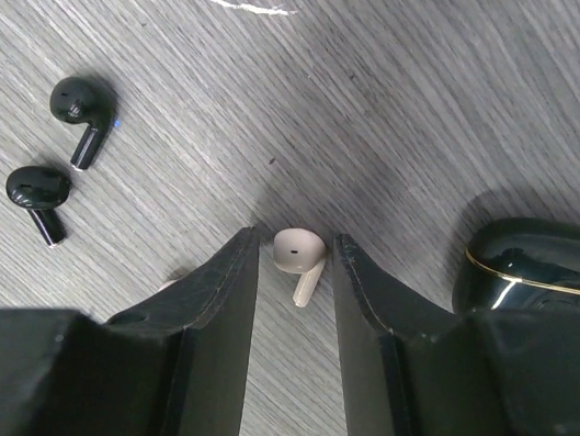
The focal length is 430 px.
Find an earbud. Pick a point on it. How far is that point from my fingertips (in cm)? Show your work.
Where the fingertips would meet: at (292, 242), depth ~ 14.9 cm
Earbud: at (37, 190), depth ~ 14.1 cm
Forward = object depth - fingertip depth = 14.1 - 14.9 = -0.8 cm
Right of the fingertips ~ -8.4 cm
Down from the fingertips ~ -1.8 cm
Total distance = sqrt(forward**2 + right**2 + down**2) = sqrt((-0.8)**2 + (-8.4)**2 + (-1.8)**2) = 8.6 cm
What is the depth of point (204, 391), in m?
0.07
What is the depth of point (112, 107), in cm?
14.0
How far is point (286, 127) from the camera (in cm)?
13.8
